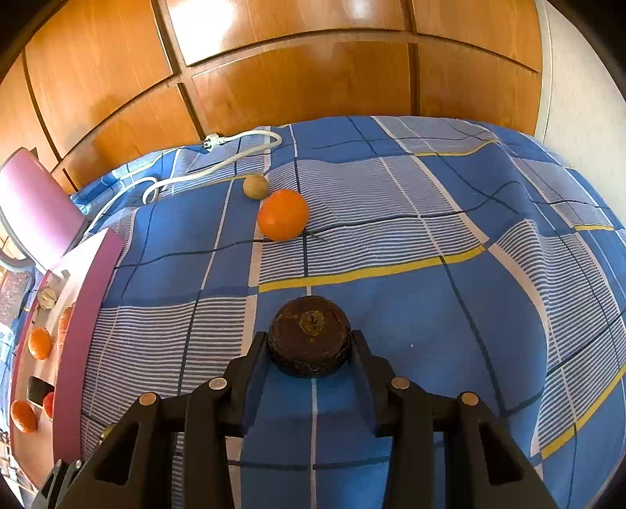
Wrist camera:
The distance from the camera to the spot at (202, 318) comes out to 149 mm.
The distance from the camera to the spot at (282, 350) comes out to 104 mm.
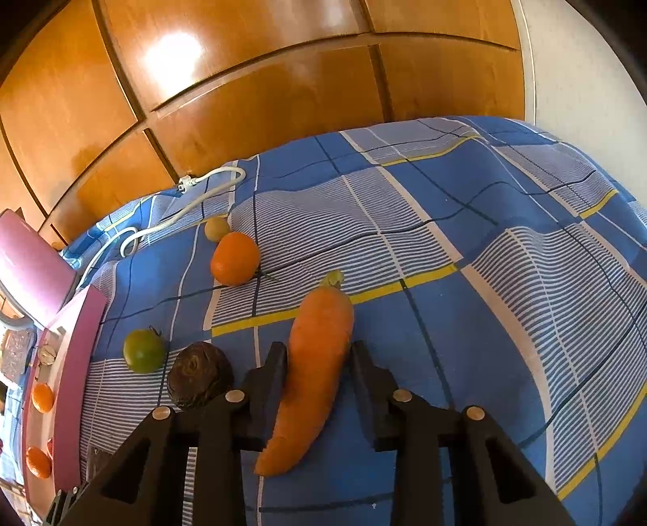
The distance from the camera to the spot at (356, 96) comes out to 322 mm.
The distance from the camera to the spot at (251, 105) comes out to 310 mm.
